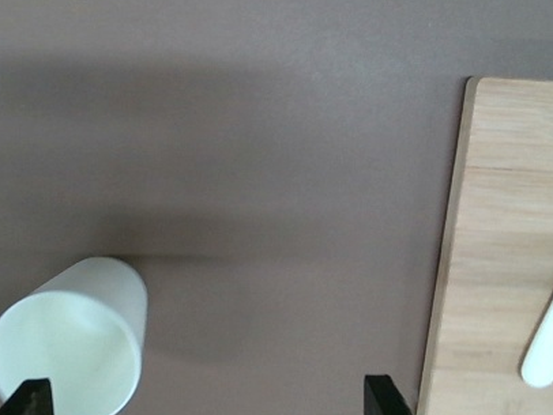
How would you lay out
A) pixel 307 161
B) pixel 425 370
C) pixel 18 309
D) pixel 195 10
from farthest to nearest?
pixel 425 370
pixel 307 161
pixel 195 10
pixel 18 309

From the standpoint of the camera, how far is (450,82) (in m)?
0.317

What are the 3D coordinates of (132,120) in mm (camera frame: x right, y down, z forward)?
(-86, -52, 310)

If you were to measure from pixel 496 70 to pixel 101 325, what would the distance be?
0.958 ft

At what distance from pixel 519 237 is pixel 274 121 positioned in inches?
6.46

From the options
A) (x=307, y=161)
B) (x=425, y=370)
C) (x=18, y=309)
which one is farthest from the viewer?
(x=425, y=370)

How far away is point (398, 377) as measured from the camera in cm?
36.3

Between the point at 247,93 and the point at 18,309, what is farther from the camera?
the point at 247,93

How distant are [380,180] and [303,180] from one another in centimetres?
4.8

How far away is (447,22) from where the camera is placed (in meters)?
0.309

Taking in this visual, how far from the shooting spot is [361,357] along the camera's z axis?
1.173 ft

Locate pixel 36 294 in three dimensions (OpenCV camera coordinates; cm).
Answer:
(-11.9, 4.3, 25.3)

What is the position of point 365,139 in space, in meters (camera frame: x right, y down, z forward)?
(0.053, -0.041, 0.322)

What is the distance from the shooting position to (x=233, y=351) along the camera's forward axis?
1.153 ft

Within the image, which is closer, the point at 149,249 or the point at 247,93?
the point at 247,93

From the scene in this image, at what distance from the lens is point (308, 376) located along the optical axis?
359 mm

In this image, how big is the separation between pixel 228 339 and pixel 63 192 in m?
0.142

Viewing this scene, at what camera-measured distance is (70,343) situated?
0.316m

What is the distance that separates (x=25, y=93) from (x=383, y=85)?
21.3 centimetres

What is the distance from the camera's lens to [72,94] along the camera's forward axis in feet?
0.998

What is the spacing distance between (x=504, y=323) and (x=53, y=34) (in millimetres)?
326

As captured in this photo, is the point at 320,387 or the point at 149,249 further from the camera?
the point at 320,387

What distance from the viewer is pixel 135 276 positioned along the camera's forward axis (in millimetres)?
327
